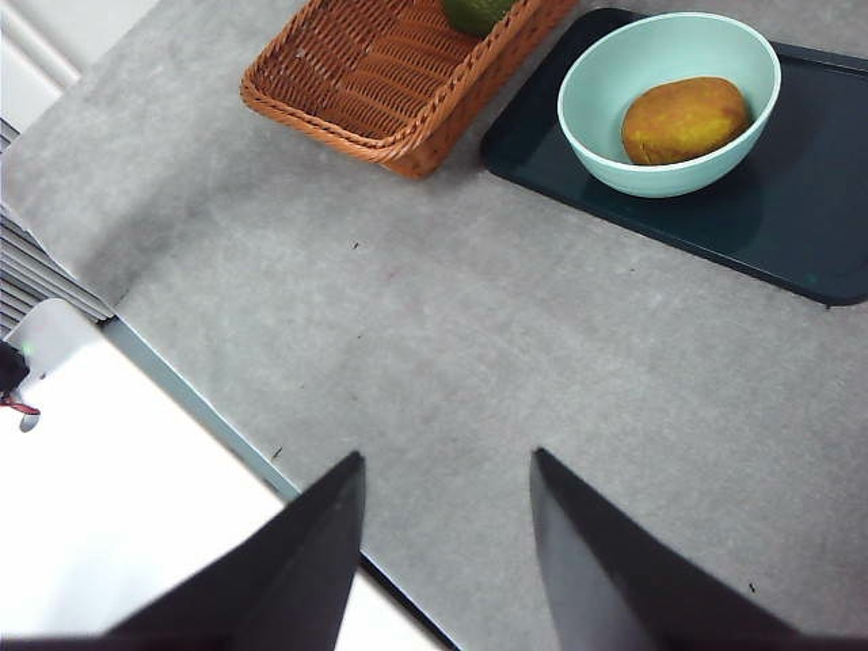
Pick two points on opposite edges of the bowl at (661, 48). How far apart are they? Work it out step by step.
Actual size: about 11.8 cm
Edge pixels: (574, 151), (773, 51)
Size in pixels = sqrt((773 - 574)^2 + (151 - 51)^2) = 223 px
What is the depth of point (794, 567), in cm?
27.7
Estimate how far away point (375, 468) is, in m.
0.366
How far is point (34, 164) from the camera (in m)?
0.656
